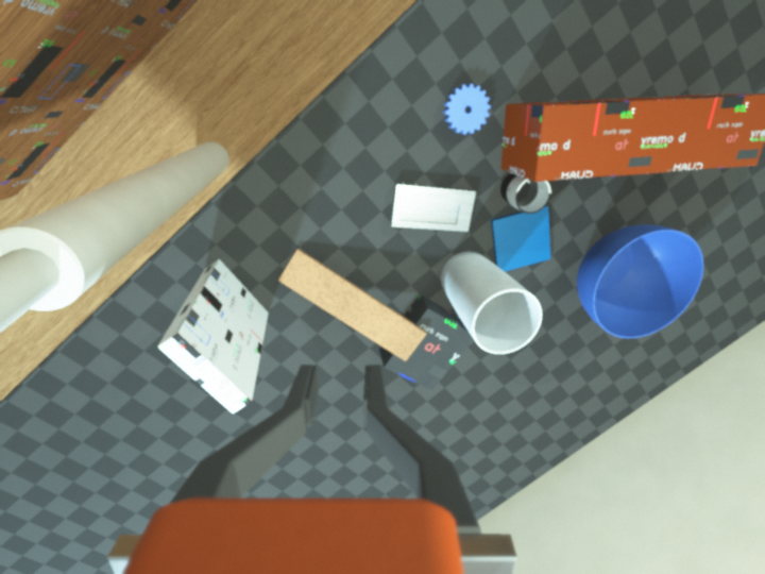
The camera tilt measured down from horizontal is 64°.
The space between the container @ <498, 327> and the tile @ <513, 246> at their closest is 0.8 cm.
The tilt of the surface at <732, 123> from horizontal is 0°.
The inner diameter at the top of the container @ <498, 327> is 6.8 cm.
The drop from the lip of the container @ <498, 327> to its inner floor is 11.9 cm.
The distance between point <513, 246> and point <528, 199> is 5.9 cm.
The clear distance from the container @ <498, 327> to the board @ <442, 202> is 2.7 cm.
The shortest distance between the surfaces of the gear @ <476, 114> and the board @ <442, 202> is 5.8 cm.
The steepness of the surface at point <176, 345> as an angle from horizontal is 0°.
